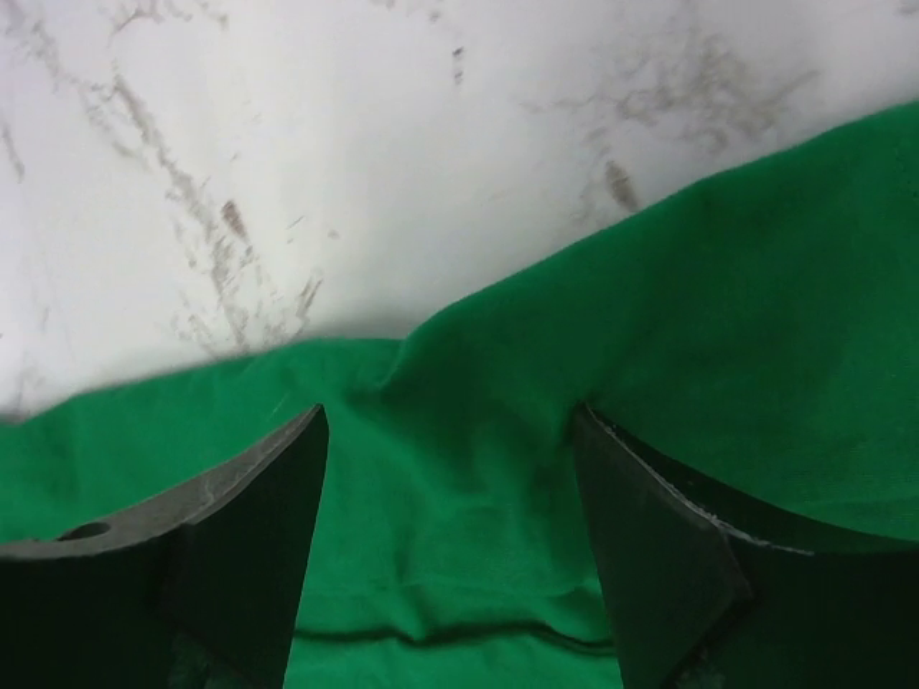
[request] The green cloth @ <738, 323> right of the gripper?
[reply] Yes.
